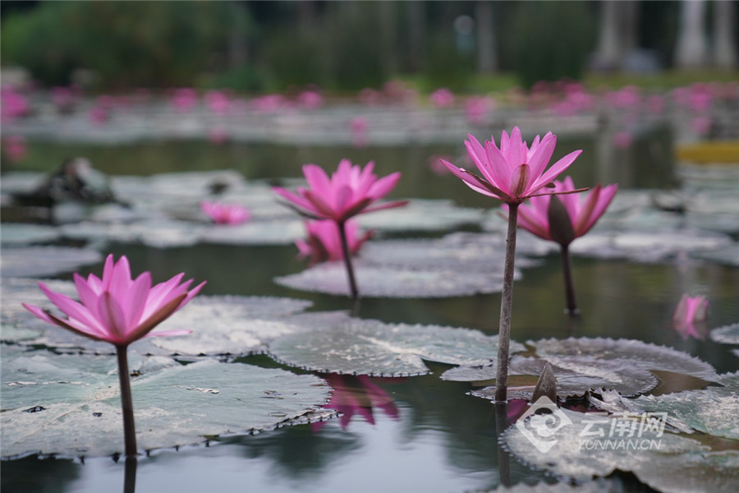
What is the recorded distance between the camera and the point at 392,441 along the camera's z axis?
141 centimetres

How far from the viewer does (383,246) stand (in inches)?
126

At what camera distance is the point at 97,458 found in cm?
132

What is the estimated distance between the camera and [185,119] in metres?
13.0

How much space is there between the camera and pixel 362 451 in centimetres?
137

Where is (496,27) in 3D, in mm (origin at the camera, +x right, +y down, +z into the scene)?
(3702, -6386, 26828)

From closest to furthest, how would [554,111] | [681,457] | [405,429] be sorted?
[681,457]
[405,429]
[554,111]

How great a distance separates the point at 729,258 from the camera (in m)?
2.85

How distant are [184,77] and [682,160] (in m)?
12.0

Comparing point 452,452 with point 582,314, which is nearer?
point 452,452

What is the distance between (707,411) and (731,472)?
227 millimetres

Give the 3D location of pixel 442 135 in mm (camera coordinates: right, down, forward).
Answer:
(841, -1273, 10516)

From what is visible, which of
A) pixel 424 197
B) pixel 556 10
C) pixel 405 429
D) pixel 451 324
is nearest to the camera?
pixel 405 429

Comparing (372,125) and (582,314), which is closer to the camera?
(582,314)

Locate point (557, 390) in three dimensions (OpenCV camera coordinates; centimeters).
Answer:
(32, 24, 154)

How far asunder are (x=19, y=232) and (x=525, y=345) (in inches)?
87.7

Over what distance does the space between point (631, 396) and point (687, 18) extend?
1955 cm

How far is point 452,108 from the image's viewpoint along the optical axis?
12.0 metres

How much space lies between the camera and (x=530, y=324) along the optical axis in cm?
216

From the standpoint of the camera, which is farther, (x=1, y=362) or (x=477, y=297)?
(x=477, y=297)

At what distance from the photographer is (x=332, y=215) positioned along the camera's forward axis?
7.02ft

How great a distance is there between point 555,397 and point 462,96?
486 inches

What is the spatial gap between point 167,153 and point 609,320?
22.1 feet
